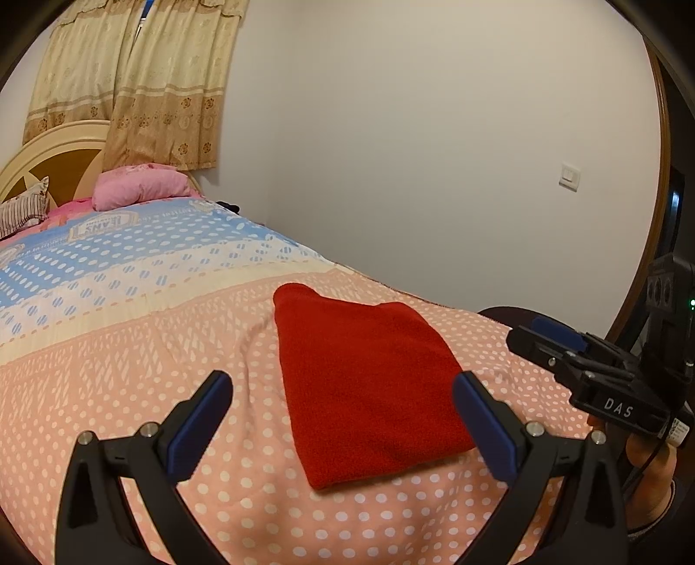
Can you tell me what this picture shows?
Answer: A folded red cloth lies on a bed with a polka-dot cover in a bedroom, with black gripper jaws in the foreground and another gripper held by a hand at the right.
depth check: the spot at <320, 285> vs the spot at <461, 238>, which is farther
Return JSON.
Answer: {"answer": "spot at <461, 238>"}
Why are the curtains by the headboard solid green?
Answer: The curtains aren't green; they are cream and tan with a brown pattern.
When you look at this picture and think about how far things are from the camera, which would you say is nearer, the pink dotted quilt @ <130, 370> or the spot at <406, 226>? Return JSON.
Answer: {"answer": "pink dotted quilt @ <130, 370>"}
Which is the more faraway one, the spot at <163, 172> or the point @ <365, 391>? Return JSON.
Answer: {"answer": "spot at <163, 172>"}
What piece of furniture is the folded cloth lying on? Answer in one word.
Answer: Bed
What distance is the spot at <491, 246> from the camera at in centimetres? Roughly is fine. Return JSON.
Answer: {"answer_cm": 108}
